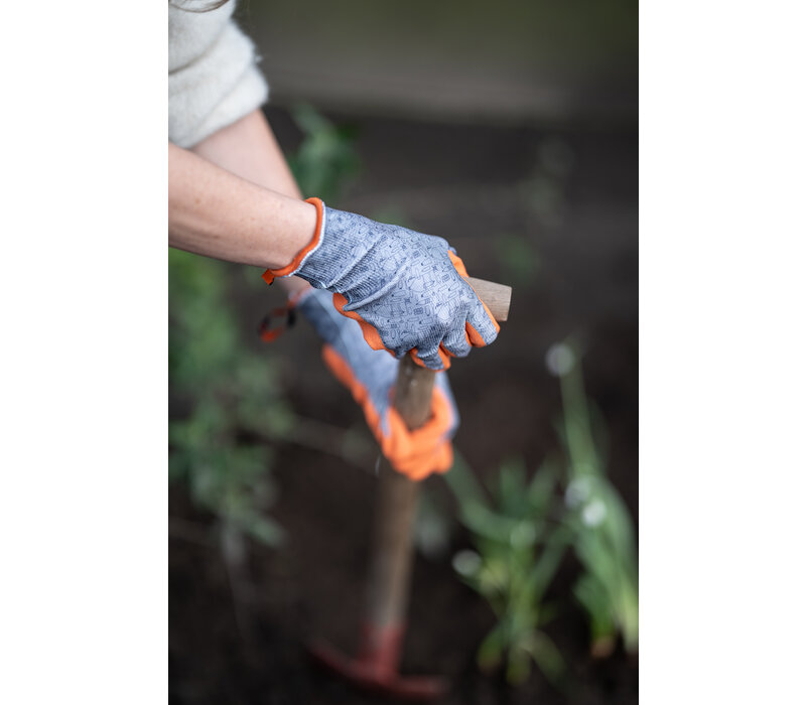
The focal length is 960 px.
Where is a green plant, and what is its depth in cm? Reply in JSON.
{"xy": [595, 516], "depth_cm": 120.4}
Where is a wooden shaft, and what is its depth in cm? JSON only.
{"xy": [406, 489], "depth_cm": 108.2}
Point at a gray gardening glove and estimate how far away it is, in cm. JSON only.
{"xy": [395, 287], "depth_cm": 79.8}
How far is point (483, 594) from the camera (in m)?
1.359
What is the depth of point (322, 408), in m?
1.660
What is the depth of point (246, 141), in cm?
89.4
